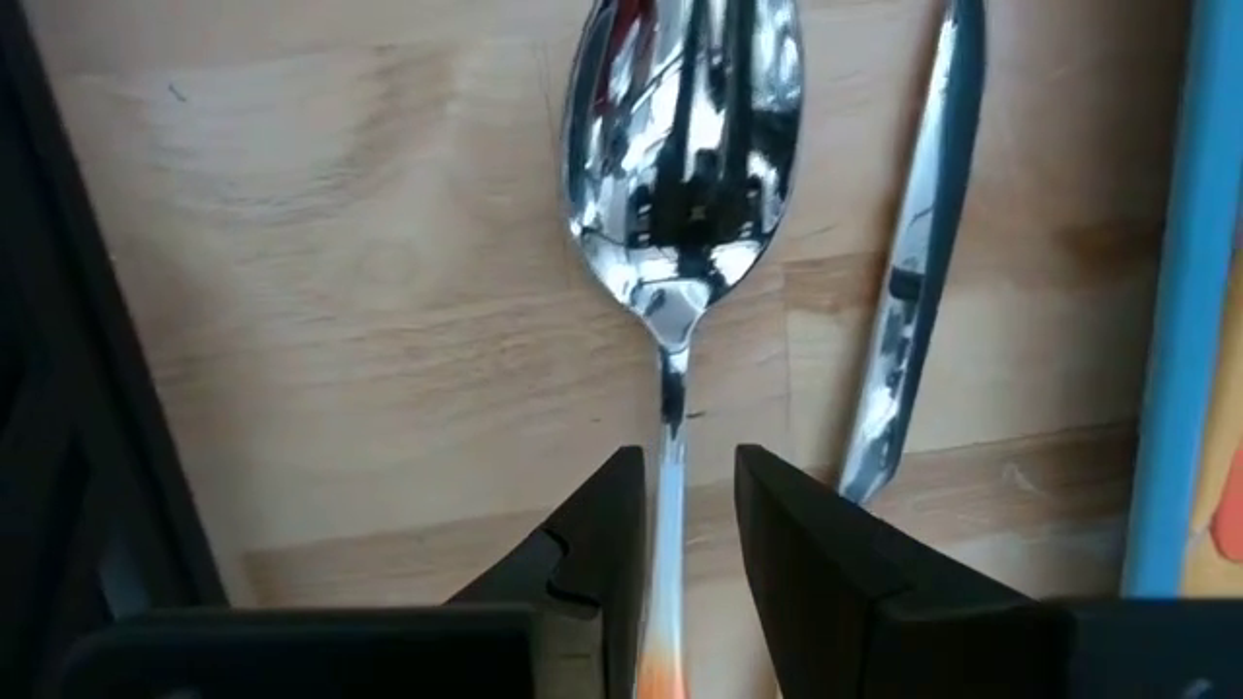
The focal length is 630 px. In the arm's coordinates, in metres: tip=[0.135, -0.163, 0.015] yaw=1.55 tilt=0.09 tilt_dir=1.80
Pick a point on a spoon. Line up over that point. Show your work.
Spoon: at (678, 134)
Going straight down, the gripper lands at: (665, 411)
Gap right in the picture ≈ 0.001 m
Gap up in the picture ≈ 0.055 m
Picture right, in the arm's axes = (cos(yaw), sin(yaw)) = (cos(1.55), sin(1.55)) = (0.021, 1.000)
Picture up, in the arm's axes = (-sin(yaw), cos(yaw)) = (-1.000, 0.021)
Move = gap right * picture right + gap up * picture up = 0.001 * (0.021, 1.000) + 0.055 * (-1.000, 0.021) = (-0.055, 0.002) m
Goal = tip + move = (0.135, -0.163) + (-0.055, 0.002) = (0.080, -0.161) m
Distance to move = sqrt((-0.055)^2 + 0.002^2) = 0.055 m
Lined up before moving (within 0.02 m)? 0.055 >= 0.02, so no
